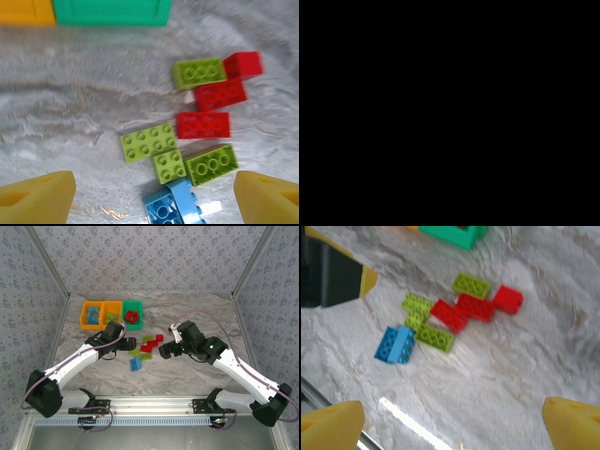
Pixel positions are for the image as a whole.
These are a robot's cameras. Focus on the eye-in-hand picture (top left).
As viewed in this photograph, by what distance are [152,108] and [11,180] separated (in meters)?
0.167

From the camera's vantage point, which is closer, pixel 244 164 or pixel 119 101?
pixel 119 101

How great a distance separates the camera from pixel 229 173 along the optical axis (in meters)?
0.244

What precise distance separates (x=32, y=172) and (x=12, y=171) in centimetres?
1.8

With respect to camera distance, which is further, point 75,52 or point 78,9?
point 75,52

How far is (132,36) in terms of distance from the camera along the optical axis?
0.774ft

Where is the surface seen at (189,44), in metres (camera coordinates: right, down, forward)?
(0.053, -0.095, 0.255)

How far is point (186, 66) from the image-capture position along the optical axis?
23.0 centimetres

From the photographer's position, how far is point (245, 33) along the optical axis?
0.283m

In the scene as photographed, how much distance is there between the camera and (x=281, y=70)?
0.957 feet

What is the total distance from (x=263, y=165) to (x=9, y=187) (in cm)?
28.9

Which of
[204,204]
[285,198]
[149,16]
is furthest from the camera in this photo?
[204,204]

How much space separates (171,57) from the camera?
246 millimetres

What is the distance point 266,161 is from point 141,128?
0.617 feet

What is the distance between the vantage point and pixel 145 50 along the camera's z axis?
0.779 feet

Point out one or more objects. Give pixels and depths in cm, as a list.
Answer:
- blue brick (172, 205): 19.7 cm

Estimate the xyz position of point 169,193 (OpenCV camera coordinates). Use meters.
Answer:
(0.019, 0.088, 0.198)

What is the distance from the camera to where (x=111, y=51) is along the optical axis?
226 mm
